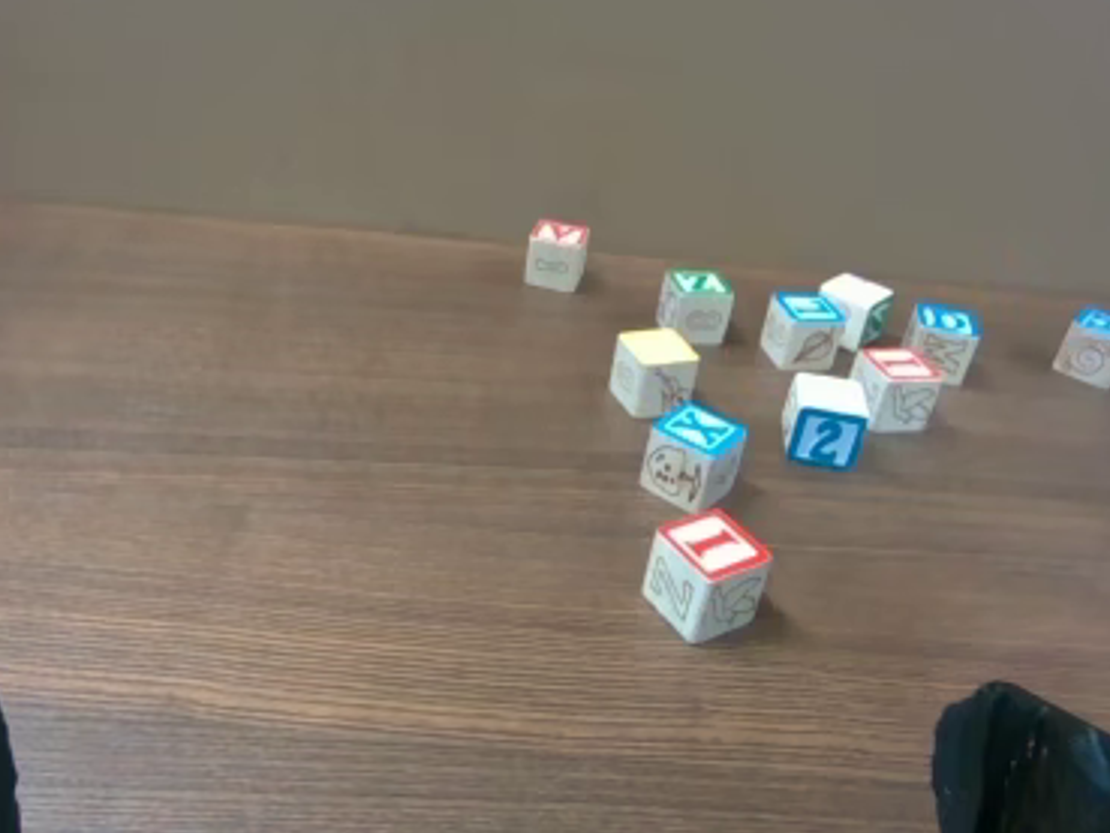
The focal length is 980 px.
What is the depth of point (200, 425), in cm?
42.0
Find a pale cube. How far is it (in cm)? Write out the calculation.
Pixel: (708, 569)
Edge pixels: (659, 528), (750, 619)
Span in pixels = √((750 - 659)² + (619 - 528)²) = 129 px
Actual span ≈ 4.6 cm
Distance = focal length · actual span / span in pixels = 980 · 4.6 / 129 = 34.9 cm
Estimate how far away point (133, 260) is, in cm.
54.6
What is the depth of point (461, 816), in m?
0.272
